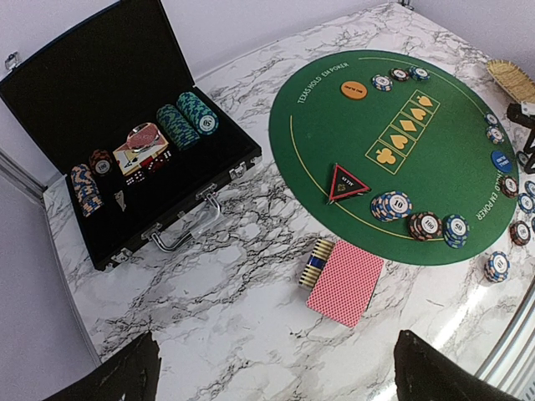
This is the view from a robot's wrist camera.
1. how far left or right do the fingers have to go to be in line with the triangular marker at (346,185)
[A] right 10.2 centimeters
[B] left 10.2 centimeters
[A] right 10.2 centimeters
2. If the gripper moves 50 centimeters in the direction it points, is it still short of the triangular marker at (346,185), or not?
[A] Yes
[B] No
[B] No
